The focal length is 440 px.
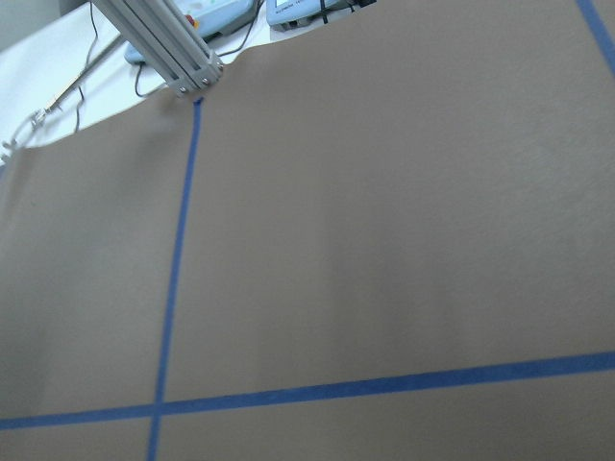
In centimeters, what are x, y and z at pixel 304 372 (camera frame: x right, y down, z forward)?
(-0.3, 10.4, 32.2)

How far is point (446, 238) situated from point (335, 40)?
286 mm

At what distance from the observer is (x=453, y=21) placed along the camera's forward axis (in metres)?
0.42

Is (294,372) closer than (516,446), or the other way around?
(516,446)

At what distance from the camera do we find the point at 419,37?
0.43 meters

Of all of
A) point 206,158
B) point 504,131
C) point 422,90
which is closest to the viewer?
point 504,131

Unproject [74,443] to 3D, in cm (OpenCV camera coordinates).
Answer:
(-21.0, 19.2, 39.7)

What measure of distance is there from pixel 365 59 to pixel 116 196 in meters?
0.34

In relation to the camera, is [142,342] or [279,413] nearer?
[279,413]

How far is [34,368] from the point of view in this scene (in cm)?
47.6

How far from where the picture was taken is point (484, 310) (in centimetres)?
28.3

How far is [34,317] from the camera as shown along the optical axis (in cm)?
52.2

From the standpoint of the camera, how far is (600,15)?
34.5cm

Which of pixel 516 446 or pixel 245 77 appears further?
pixel 245 77

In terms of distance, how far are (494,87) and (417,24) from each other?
0.13 m

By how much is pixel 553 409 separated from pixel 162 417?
0.29 metres

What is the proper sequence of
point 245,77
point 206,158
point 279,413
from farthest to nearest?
1. point 245,77
2. point 206,158
3. point 279,413

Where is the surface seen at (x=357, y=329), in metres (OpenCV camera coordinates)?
(0.035, 0.072, 0.318)

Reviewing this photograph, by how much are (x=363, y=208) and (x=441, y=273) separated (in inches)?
3.49

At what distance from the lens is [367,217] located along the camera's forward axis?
36.0 cm

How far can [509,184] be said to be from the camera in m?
0.32

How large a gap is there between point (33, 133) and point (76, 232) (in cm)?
44.6

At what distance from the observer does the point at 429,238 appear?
32.5 cm
